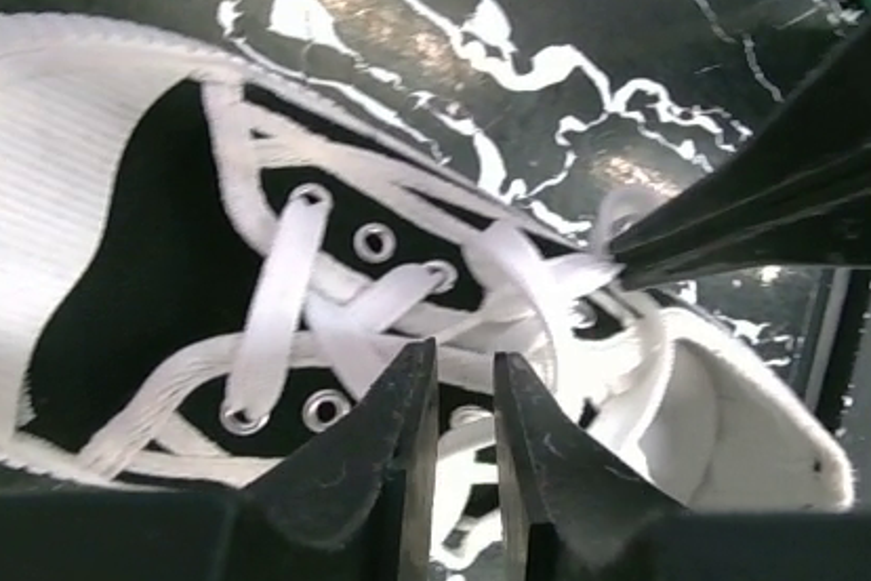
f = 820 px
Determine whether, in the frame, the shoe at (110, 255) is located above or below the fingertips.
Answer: above
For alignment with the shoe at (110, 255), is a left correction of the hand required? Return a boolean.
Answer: true
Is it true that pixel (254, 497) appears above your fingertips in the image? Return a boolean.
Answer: false
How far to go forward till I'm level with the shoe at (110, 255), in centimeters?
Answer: 1.8 centimeters
